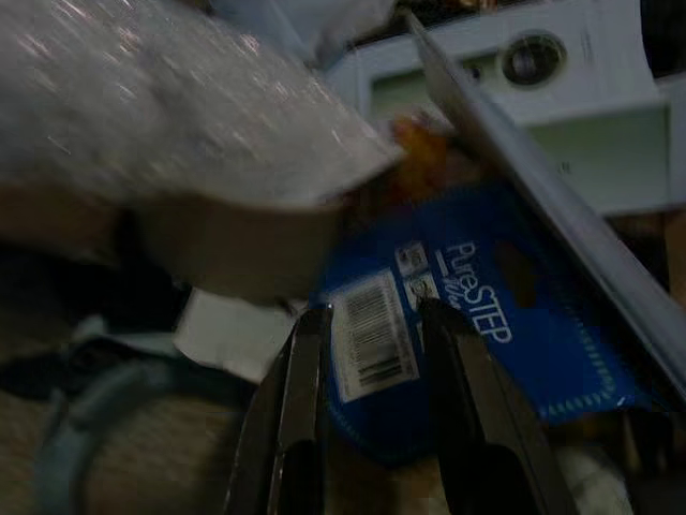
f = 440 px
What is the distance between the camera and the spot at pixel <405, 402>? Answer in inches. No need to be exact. about 4 inches
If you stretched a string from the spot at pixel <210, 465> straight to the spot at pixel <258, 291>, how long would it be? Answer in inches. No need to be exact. about 2 inches
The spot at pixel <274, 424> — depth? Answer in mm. about 73 millimeters
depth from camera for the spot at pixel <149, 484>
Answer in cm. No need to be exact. about 14 centimeters
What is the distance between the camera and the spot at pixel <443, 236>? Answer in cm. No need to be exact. about 13 centimeters
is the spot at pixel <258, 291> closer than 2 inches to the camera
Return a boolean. false
